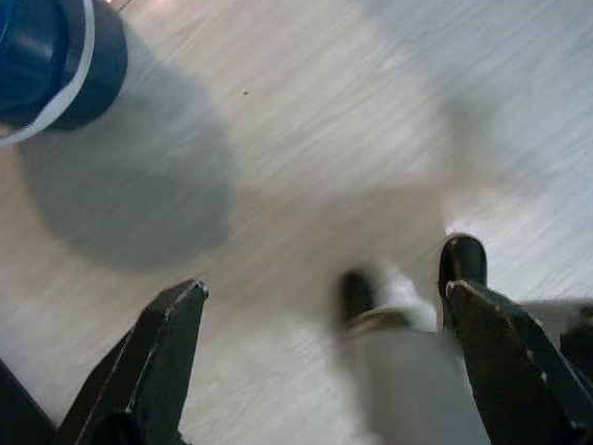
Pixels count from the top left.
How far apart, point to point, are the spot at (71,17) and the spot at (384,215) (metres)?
It comes to 0.464 metres.
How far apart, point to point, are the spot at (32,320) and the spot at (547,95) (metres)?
It comes to 0.850 metres.
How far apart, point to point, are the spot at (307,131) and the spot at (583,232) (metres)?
It comes to 0.423 metres.
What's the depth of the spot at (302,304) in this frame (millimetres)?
The depth is 650 millimetres.
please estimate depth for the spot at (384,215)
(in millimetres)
That's 629 millimetres.
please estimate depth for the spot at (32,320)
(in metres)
The camera is 0.684 metres from the spot at (32,320).
